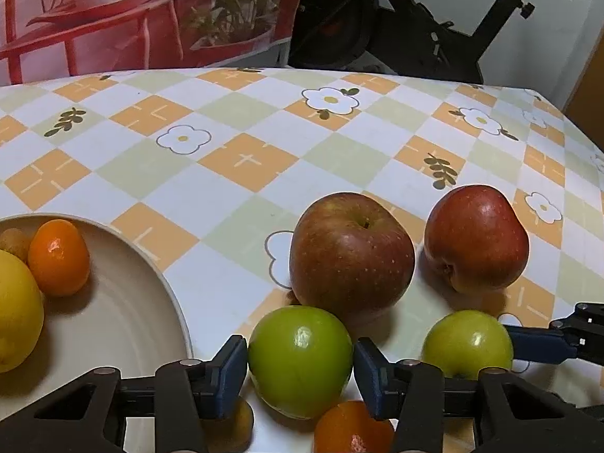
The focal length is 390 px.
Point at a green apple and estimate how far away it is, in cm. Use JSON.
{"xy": [301, 347], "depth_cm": 14.2}
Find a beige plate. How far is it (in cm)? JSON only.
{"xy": [127, 323], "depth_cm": 18.3}
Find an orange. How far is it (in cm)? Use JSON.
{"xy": [57, 255], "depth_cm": 16.7}
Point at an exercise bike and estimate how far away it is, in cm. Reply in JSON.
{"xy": [342, 21], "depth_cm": 116.7}
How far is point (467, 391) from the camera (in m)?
0.095
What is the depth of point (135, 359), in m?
0.172
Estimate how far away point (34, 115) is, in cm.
29.8
